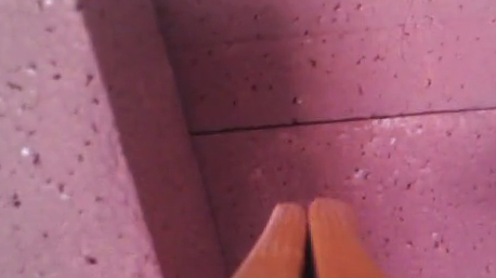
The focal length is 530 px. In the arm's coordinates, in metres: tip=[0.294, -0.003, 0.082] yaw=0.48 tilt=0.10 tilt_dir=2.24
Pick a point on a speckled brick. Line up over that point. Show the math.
Speckled brick: at (81, 166)
Where the gripper would land: (311, 160)
Gap right in the image ≈ -0.049 m
Gap up in the image ≈ 0.018 m
Image right, in the arm's axes = (cos(yaw), sin(yaw)) = (cos(0.48), sin(0.48)) = (0.887, 0.462)
Image up, in the arm's axes = (-sin(yaw), cos(yaw)) = (-0.462, 0.887)
Move = gap right * image right + gap up * image up = -0.049 * (0.887, 0.462) + 0.018 * (-0.462, 0.887) = (-0.052, -0.007) m
New position = tip + move = (0.294, -0.003) + (-0.052, -0.007) = (0.242, -0.010) m
Distance to move = sqrt((-0.052)^2 + (-0.007)^2) = 0.052 m
Lined up before the move (within 0.02 m)? 0.052 >= 0.02, so no
